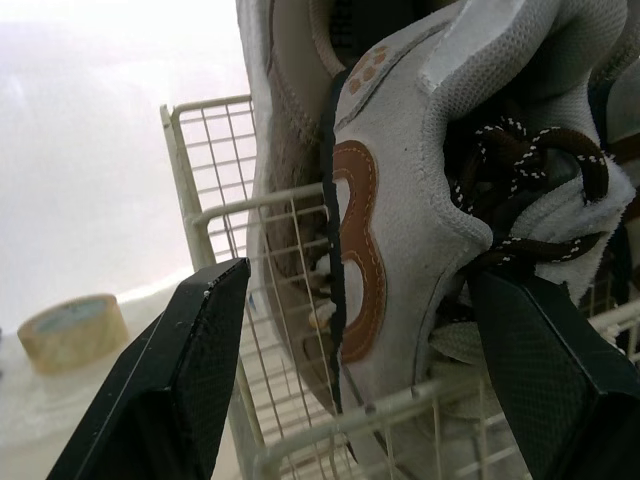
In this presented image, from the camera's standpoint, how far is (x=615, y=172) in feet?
0.280

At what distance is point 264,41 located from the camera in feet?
0.500

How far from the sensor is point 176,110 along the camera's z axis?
19.7 centimetres

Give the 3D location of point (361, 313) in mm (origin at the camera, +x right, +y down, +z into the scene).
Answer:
(10, 20, 105)

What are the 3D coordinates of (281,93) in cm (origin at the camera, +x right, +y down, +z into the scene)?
(-1.6, -5.4, 14.9)

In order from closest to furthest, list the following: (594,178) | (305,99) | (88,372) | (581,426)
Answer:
(581,426) < (594,178) < (305,99) < (88,372)

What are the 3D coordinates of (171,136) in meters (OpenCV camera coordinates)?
(-0.075, -0.050, 0.195)

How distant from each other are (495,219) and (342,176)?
0.142 ft

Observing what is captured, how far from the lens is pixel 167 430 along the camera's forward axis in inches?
2.39

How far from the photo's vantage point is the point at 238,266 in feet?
0.326

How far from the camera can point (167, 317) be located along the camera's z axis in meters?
0.070

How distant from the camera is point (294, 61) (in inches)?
5.63

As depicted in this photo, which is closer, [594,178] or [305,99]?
[594,178]

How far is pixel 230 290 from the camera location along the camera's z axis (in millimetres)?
88

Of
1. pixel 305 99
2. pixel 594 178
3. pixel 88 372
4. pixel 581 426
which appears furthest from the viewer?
pixel 88 372

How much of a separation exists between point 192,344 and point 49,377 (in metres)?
0.455

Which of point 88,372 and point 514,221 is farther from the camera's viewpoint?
point 88,372

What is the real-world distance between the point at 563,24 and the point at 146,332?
0.328ft

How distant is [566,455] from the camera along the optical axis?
0.063 metres

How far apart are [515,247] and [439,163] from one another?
0.082ft

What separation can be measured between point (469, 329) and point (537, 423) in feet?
0.086

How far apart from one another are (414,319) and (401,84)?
5.5 centimetres

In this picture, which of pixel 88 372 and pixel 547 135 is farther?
pixel 88 372
